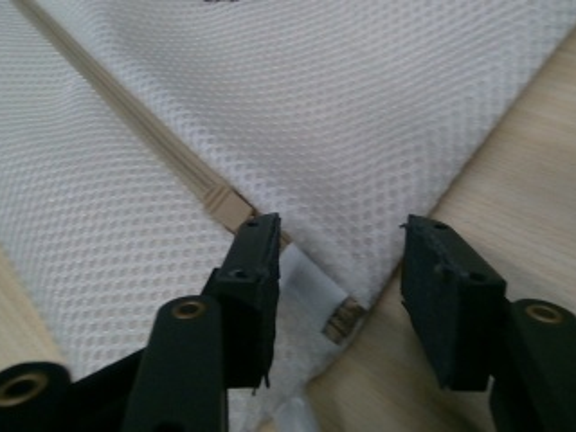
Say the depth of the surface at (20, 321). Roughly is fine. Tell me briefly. The z-distance from the camera to the surface at (20, 321) is 6 inches.
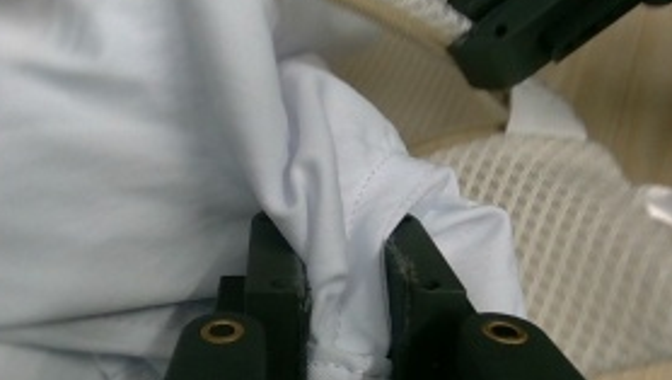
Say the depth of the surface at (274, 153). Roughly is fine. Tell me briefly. The z-distance from the camera to the surface at (274, 153) is 3 inches.
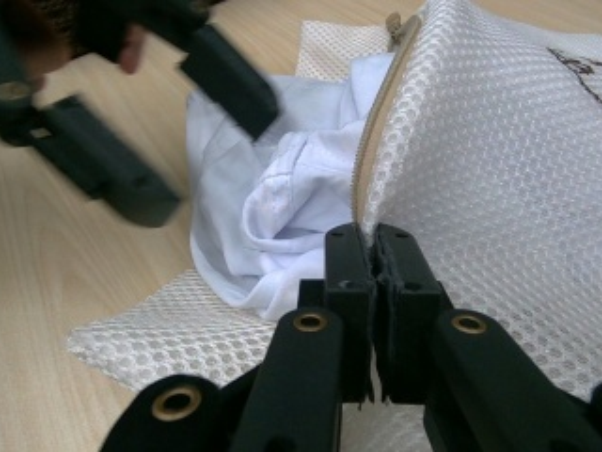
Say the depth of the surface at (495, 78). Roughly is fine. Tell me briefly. The z-distance from the camera to the surface at (495, 78) is 6 inches.
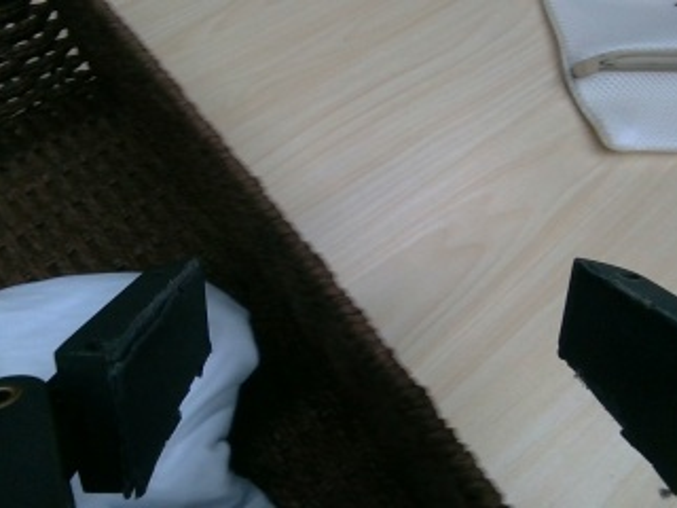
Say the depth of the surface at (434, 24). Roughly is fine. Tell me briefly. The z-distance from the camera to the surface at (434, 24) is 14 inches.
